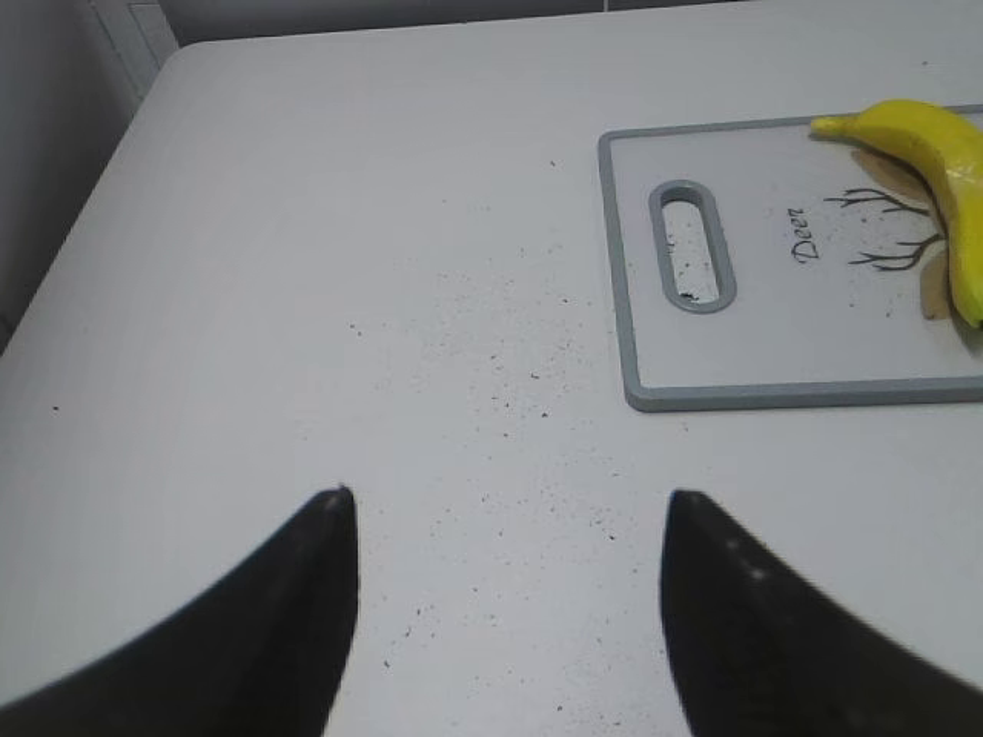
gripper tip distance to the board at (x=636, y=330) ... 314 millimeters
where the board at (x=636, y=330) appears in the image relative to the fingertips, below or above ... above
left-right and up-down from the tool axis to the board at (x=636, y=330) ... 75 millimeters right, 68 millimeters down
